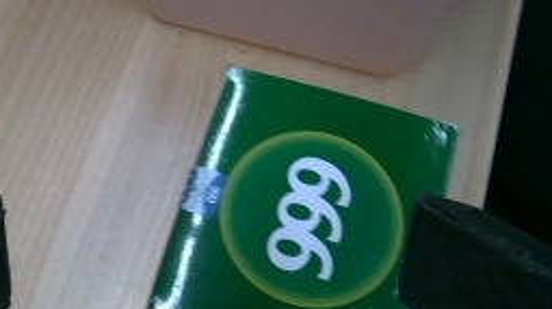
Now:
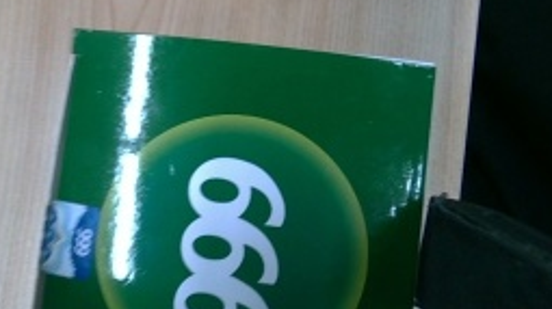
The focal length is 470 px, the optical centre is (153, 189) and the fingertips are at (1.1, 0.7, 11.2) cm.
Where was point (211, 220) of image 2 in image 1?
[301, 194]
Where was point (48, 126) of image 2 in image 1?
[161, 142]
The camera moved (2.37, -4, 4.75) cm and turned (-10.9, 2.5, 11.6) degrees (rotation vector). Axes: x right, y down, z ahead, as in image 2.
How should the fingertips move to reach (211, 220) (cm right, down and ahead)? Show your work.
Match in image 1: (301, 194)
Lens distortion: small
Without the rotation = (301, 194) rotated by (10.9, -2.5, -11.6) degrees = (271, 76)
Shift in y = 76 - 220 = -144 px
Pixels from centre = 76 - 189 = -113 px
Depth = (focal length * move down - pixels from centre * move ahead) / shift = (470 * (-4) - (-113) * 4.75) / (-144) = (-1880 - (-536.75)) / (-144) = -1343.25 / (-144) = 9.3 cm
Right of the camera = (x - centre x) * depth / focal length = (211 - 153) * 9.3 / 470 = 1.1 cm
Down from the camera = (y - centre y) * depth / focal length = (220 - 189) * 9.3 / 470 = 0.6 cm
Offset = (right, down, depth) - fingertips = (1.1, 0.6, 9.3) - (1.1, 0.7, 11.2) = (0.0, -0.1, -1.9) cm
Between the fingers? yes
